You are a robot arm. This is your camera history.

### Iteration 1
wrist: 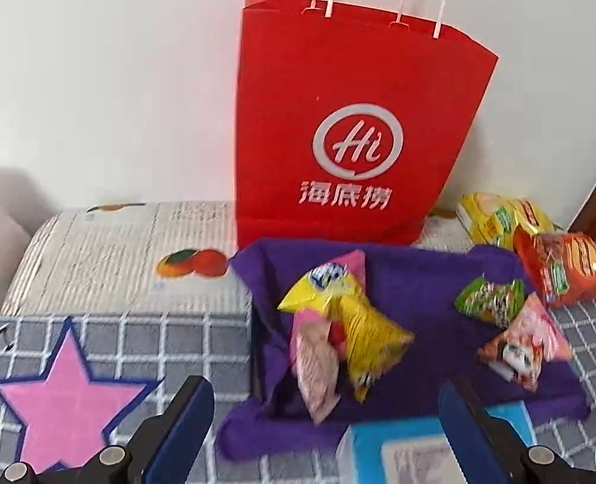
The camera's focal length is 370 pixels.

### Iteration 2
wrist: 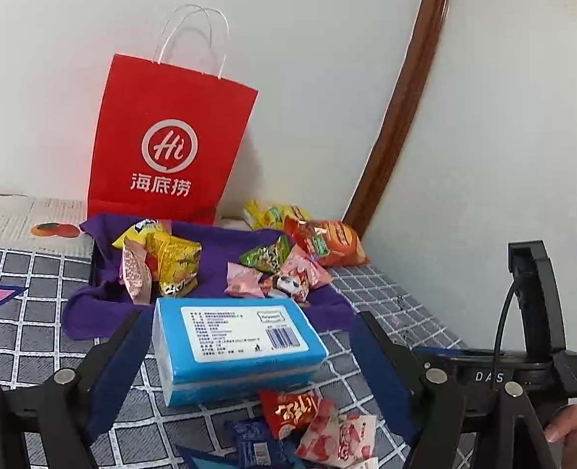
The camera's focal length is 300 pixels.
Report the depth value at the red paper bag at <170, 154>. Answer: approx. 16.2 in
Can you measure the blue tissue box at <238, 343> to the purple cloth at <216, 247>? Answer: approx. 10.0 in
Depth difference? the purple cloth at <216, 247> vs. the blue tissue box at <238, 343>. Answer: approx. 9.1 in
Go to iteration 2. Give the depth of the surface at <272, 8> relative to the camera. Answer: approx. 18.3 in
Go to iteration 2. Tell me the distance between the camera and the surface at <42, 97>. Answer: approx. 13.2 in
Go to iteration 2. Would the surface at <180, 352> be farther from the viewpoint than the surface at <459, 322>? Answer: nope
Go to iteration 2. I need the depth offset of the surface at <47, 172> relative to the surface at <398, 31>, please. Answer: approx. -9.4 in
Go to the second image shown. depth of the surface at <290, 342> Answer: approx. 10.8 in
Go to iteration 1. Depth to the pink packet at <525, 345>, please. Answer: approx. 12.2 in
